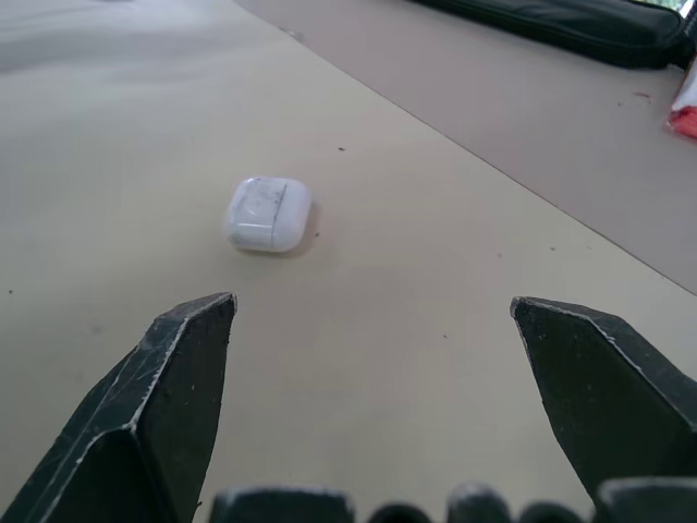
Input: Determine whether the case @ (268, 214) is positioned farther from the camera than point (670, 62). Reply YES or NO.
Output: NO
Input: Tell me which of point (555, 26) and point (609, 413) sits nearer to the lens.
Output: point (609, 413)
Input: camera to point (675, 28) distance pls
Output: 0.424 m
